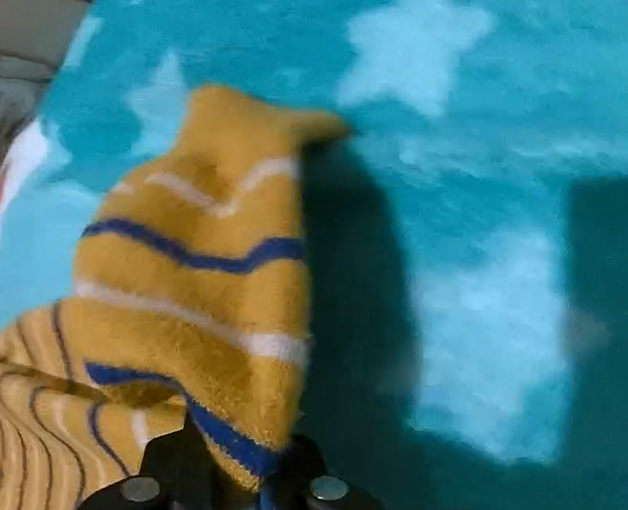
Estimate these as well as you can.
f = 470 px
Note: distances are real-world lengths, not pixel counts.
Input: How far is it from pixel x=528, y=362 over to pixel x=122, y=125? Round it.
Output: around 0.21m
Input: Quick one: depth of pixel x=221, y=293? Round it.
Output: around 0.11m
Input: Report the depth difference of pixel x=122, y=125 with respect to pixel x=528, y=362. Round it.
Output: around 0.11m
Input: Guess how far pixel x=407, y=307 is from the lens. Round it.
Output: around 0.13m
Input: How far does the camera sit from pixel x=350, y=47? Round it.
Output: around 0.15m
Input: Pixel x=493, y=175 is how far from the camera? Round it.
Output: around 0.12m
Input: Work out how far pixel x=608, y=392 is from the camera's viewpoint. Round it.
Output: around 0.09m
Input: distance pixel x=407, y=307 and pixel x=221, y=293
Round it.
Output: around 0.05m
